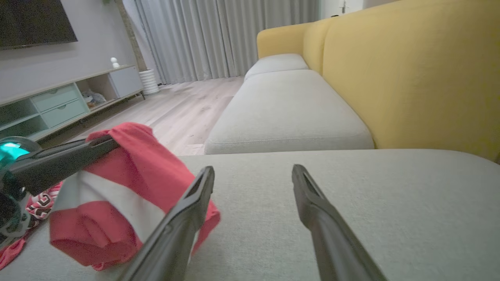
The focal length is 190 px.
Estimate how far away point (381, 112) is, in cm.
58.5
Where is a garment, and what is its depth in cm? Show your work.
Position in the image: (118, 196)
Opposite edges: (67, 254), (156, 139)
Size in the image = sqrt((156 - 67)^2 + (254 - 139)^2) = 145 px
True size ≈ 13.0 cm
Distance = focal length * true size / size in the image = 190 * 13.0 / 145 = 17.0 cm
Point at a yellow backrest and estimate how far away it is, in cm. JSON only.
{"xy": [412, 61], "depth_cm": 44.9}
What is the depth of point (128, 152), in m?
0.17
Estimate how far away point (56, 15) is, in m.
1.90
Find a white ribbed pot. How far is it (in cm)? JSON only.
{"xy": [146, 75], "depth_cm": 302.5}
